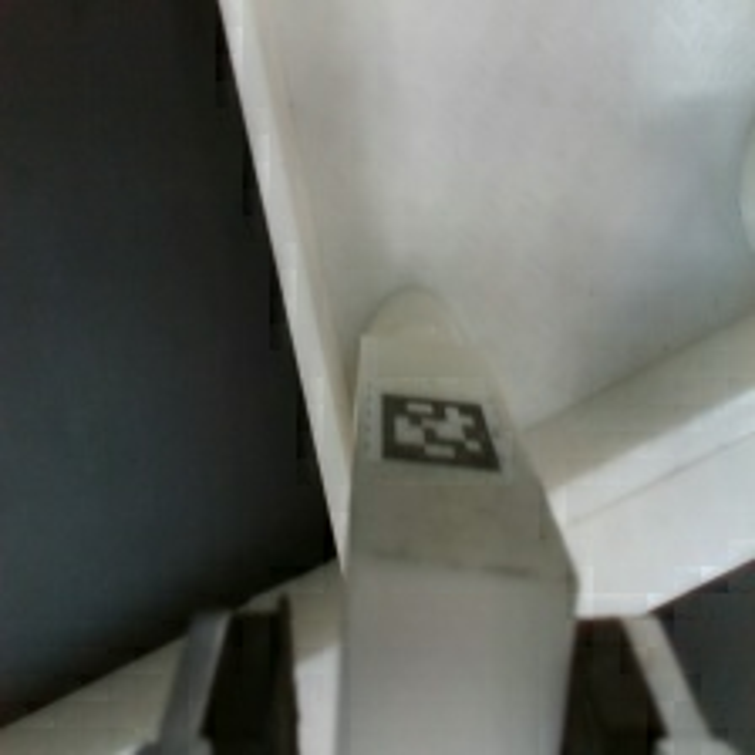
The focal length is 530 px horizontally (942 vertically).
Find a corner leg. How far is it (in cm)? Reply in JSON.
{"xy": [439, 507], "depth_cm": 8.0}
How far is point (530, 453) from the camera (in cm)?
15.4
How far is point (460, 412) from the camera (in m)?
0.105
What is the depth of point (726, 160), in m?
0.151
